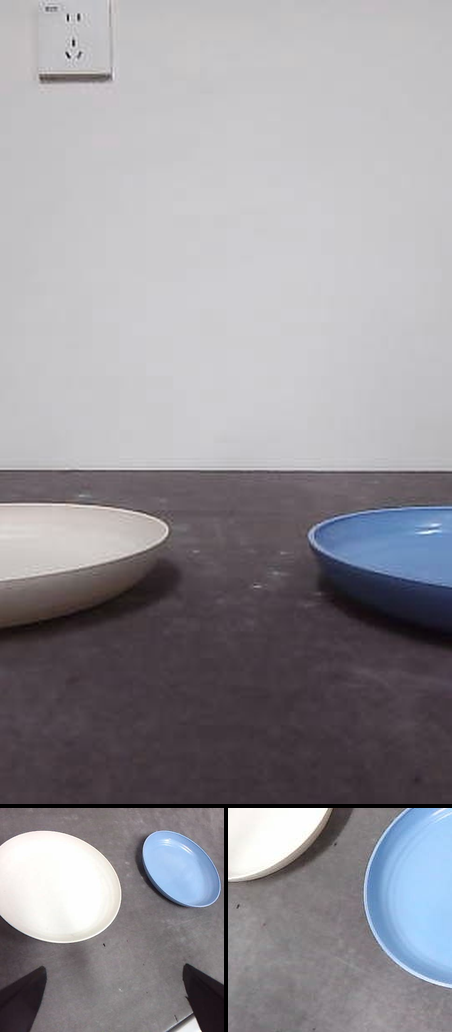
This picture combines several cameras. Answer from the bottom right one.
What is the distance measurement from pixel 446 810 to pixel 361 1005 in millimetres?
199

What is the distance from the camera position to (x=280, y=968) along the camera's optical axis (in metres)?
0.39

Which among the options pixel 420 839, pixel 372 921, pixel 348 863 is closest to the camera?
pixel 372 921

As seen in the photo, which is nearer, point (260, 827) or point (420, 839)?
point (420, 839)

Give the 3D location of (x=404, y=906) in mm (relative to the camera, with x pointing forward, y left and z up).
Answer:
(358, -57, 13)

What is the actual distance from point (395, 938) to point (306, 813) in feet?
0.62

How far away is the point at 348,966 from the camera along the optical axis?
36.2 cm

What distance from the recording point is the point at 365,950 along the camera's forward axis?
36.2 centimetres

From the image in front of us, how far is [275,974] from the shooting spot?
39.0 cm

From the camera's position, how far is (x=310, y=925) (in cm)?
39.8

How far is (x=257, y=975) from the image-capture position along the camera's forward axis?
1.305ft

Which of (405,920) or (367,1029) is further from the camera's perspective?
(405,920)

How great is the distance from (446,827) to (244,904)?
0.732ft

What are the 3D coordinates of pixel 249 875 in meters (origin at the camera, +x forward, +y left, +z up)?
(0.418, 0.087, 0.043)

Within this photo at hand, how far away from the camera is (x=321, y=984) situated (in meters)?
0.37

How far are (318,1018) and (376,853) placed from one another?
0.518 feet

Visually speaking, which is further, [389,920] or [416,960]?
[389,920]

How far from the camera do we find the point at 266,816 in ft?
1.56

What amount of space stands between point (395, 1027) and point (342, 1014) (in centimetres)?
5.1

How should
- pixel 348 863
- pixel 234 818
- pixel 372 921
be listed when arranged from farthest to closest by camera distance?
pixel 234 818
pixel 348 863
pixel 372 921

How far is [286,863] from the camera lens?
0.42m

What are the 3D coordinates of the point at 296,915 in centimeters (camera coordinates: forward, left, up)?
(41.0, 4.3, 0.4)

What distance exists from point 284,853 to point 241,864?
0.05 metres
